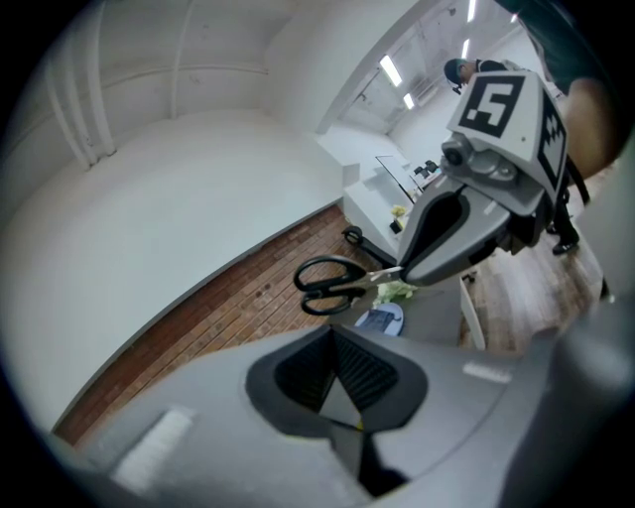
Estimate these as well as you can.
the point at (261, 168) camera depth:
109 cm.
camera range to the point at (370, 237):
153 cm.
the point at (389, 129) depth:
496 cm.
